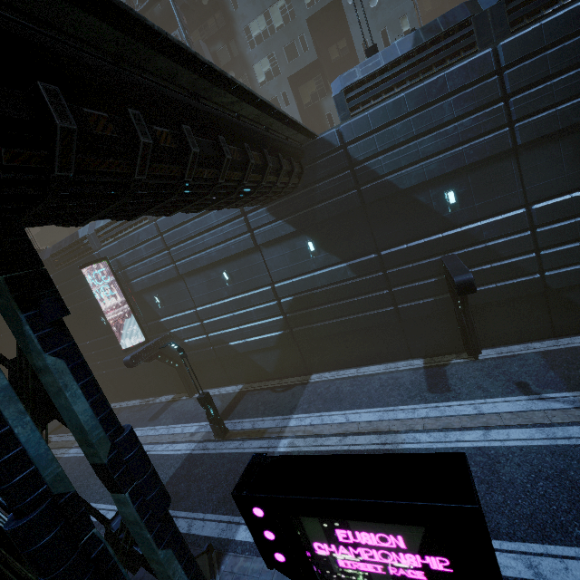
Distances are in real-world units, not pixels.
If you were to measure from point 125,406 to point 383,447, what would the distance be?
71.8 ft

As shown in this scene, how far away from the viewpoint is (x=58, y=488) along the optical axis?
3.14 meters

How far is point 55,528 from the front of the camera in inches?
118

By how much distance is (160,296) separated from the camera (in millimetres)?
19938

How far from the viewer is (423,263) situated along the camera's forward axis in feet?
44.0

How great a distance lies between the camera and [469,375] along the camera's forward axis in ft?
40.9

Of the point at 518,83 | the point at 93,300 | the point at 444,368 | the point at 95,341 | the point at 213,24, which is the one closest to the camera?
the point at 518,83

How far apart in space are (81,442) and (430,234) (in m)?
14.0

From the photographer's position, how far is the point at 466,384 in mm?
12023

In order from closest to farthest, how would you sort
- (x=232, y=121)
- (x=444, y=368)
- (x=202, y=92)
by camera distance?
(x=202, y=92), (x=232, y=121), (x=444, y=368)

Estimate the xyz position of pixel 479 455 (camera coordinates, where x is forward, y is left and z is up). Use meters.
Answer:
(8.95, -5.86, -5.10)

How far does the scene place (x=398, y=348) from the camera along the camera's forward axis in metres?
15.3

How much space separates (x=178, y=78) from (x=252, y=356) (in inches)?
610

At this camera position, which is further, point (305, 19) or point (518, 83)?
point (305, 19)

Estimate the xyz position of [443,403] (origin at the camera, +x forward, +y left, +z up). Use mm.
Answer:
(11484, -6083, -4504)

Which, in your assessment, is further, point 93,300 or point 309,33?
point 309,33

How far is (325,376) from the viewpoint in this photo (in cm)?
1675

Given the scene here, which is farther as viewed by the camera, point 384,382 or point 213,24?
point 213,24

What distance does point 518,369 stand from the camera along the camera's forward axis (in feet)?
38.6

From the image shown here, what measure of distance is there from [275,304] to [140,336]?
468 inches

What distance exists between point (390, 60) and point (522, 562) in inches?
648

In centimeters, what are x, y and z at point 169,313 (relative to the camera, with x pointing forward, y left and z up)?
(2016, 841, -161)

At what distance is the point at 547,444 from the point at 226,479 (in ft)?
36.8
